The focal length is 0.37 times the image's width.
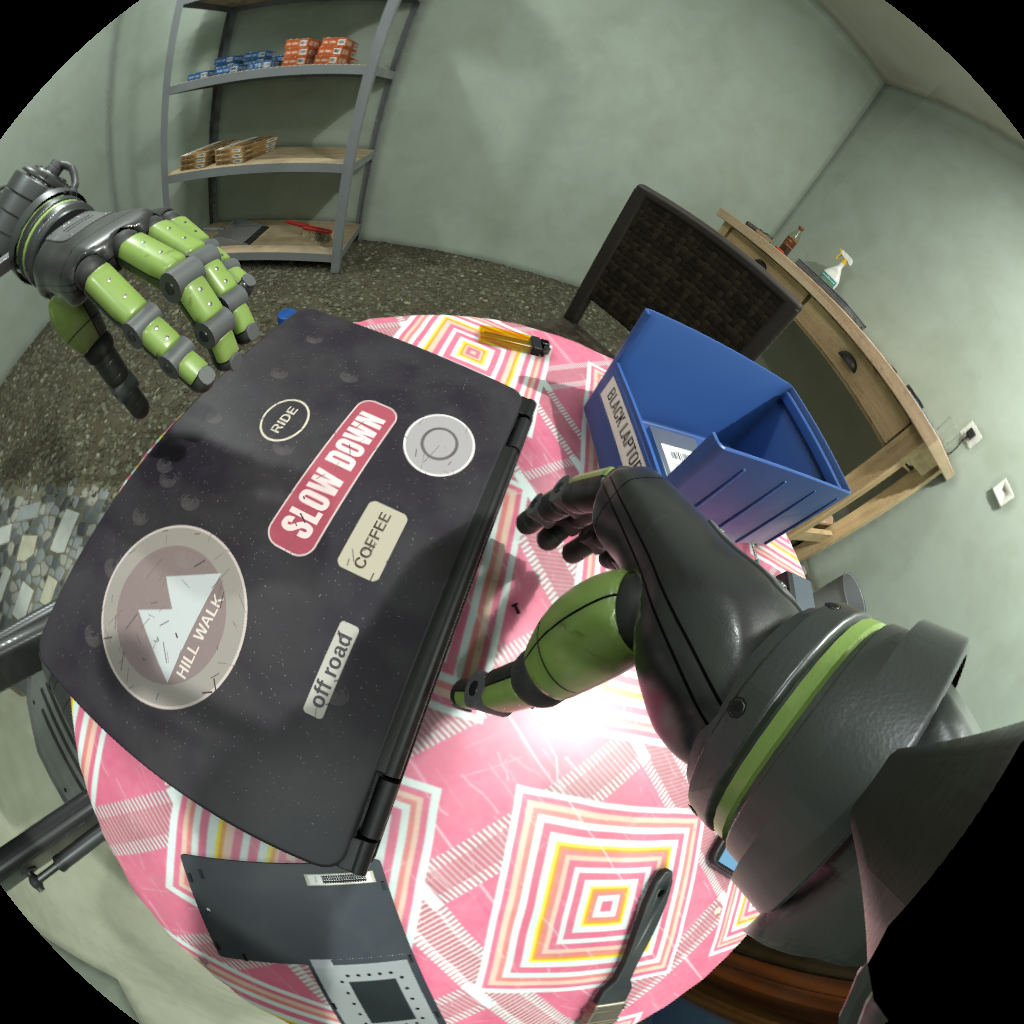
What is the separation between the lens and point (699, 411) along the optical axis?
381 mm

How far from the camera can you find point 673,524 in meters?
0.098

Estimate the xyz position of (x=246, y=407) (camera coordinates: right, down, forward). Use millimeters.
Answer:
(-175, -69, 203)

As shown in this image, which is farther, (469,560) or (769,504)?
(769,504)

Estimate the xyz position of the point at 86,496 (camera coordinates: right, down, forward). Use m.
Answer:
(-1.189, -0.043, 0.583)

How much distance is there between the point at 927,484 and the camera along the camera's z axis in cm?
88.8

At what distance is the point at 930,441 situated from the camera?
1.902ft

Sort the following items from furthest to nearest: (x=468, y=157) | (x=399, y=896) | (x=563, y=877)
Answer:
(x=468, y=157) > (x=563, y=877) > (x=399, y=896)

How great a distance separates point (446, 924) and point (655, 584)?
23.6 cm

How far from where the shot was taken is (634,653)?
0.286ft

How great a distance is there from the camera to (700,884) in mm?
169

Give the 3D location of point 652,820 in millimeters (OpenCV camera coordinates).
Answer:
(98, 216, 193)

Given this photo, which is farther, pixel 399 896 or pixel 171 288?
pixel 399 896

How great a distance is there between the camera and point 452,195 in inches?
56.11

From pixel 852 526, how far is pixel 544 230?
208.2cm

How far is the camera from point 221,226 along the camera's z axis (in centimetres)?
117.4

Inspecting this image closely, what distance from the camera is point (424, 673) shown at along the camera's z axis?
6.70 inches

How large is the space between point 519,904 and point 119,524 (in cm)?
32.6

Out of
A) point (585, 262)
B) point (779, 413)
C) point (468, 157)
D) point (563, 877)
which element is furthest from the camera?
point (585, 262)

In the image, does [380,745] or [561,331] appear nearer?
[380,745]

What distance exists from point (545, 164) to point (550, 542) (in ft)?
6.643

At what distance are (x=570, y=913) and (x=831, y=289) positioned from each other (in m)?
1.765

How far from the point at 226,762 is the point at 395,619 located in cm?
11.6
